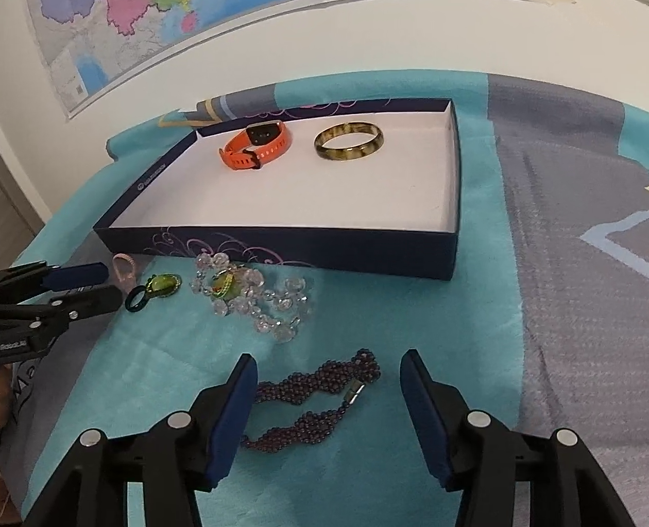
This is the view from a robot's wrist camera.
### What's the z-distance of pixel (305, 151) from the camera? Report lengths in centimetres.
27.8 cm

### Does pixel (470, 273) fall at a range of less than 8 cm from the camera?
No

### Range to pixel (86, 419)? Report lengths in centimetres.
13.5 cm

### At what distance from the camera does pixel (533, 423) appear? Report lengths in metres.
0.091 m

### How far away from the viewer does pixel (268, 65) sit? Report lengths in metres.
0.351 m

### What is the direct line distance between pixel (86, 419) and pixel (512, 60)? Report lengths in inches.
18.9 in

